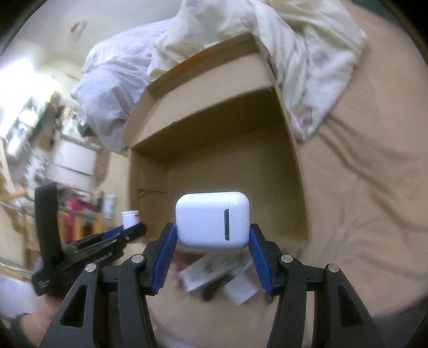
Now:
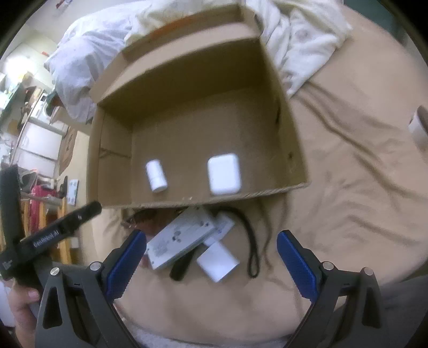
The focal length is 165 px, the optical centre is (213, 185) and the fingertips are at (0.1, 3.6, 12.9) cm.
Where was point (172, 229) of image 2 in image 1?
[205, 261]
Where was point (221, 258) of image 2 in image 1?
[244, 286]
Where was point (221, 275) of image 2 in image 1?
[243, 300]
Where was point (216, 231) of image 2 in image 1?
[241, 265]
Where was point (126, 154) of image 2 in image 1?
[163, 190]
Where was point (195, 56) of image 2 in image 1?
[215, 108]
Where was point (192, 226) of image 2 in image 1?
[221, 259]
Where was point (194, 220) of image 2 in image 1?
[223, 255]
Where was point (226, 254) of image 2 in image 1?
[249, 283]
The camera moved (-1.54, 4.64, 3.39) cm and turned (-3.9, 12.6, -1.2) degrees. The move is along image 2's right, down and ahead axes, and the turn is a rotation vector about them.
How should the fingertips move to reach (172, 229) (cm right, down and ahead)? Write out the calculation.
In image 1: (205, 261)
Lens distortion: too large to triangulate
Depth by eye ≈ 21.1 cm
Right of the camera ≈ -5.4 cm
Down from the camera ≈ 5.9 cm
From the fingertips = (right, down, depth) - fingertips = (-5.4, 5.9, 21.1) - (0.1, 3.6, 12.9) = (-5.5, 2.3, 8.2) cm
Between the fingers? no
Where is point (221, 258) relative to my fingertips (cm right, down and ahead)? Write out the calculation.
In image 1: (244, 286)
Lens distortion: too large to triangulate
Depth by eye ≈ 19.1 cm
Right of the camera ≈ 1.0 cm
Down from the camera ≈ 9.1 cm
From the fingertips = (right, down, depth) - fingertips = (1.0, 9.1, 19.1) - (0.1, 3.6, 12.9) = (0.9, 5.5, 6.2) cm
Between the fingers? no
